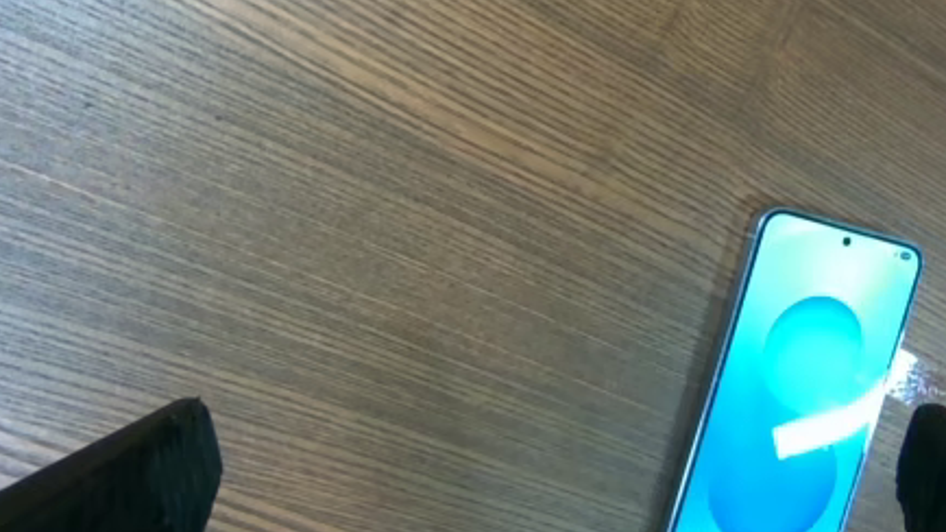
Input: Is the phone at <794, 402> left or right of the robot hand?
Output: That's right.
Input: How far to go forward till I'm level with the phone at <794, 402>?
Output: That'd be 121 millimeters.
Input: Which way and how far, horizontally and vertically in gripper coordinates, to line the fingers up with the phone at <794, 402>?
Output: Shift 80 millimeters right and 106 millimeters down.
